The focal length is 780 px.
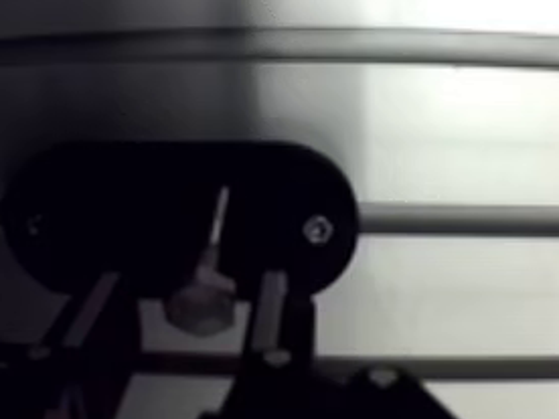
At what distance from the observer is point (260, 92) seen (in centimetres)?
21.2

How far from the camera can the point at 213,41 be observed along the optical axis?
0.214 m

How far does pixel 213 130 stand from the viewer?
21.7cm

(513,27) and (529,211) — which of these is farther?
(529,211)

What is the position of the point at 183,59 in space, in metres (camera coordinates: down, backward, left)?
(-0.042, -0.213, 0.027)

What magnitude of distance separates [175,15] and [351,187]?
0.069 metres

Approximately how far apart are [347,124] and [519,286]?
7.2cm

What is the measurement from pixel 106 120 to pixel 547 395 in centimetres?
16.2

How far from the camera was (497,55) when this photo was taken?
208 mm

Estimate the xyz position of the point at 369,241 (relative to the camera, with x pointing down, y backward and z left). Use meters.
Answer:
(0.009, -0.224, -0.026)

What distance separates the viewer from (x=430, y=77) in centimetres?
20.7

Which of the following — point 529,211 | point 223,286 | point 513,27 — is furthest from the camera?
point 529,211

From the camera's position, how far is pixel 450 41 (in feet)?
0.683

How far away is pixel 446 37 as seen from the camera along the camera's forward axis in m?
0.208

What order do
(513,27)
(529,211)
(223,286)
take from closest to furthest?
(223,286) → (513,27) → (529,211)

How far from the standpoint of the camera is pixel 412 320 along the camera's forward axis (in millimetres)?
231

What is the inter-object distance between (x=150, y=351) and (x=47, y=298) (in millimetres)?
38

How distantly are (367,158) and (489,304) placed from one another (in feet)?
0.192

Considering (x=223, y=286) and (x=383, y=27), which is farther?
(x=383, y=27)

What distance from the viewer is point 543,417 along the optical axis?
0.239 metres

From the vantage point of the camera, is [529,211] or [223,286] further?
[529,211]

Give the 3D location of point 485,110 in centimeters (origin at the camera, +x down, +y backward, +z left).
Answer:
(-2.8, -20.8, -5.6)

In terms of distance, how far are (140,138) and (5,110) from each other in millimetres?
43
